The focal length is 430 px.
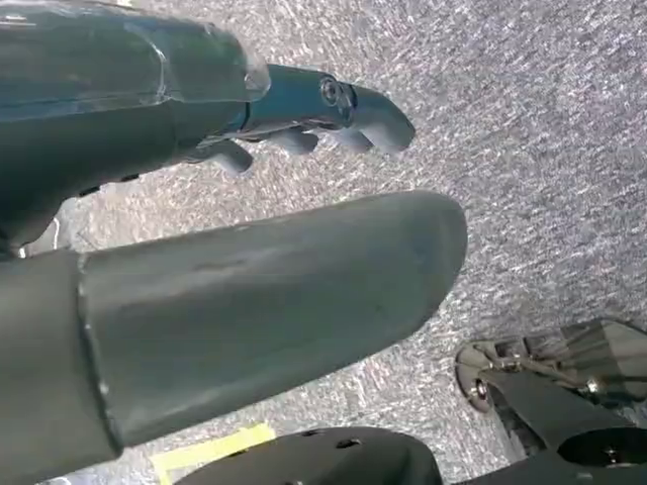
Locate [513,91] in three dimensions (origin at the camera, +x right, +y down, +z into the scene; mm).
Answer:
(234, -187, 537)

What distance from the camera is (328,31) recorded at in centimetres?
70.3

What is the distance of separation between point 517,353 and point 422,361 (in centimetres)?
13.6

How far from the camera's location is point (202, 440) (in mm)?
947

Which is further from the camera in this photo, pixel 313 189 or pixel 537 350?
pixel 313 189

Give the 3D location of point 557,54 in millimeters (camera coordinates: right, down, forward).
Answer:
(273, -220, 507)

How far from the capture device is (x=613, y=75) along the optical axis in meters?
0.475

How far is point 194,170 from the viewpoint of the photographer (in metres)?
0.943

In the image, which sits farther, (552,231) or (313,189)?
(313,189)

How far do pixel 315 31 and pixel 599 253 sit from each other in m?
0.538

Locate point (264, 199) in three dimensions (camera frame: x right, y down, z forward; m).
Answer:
(-0.110, -0.080, 0.806)

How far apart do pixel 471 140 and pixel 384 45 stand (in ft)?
0.665

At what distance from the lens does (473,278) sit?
0.571 m

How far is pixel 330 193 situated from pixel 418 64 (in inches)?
9.17

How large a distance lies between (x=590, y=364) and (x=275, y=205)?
0.533 m

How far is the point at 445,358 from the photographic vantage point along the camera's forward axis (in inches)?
23.53

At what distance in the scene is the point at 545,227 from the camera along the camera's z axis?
1.700 feet

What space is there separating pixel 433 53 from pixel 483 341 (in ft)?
1.294

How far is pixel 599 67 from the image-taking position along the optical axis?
0.481 metres

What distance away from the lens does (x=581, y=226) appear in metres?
0.495
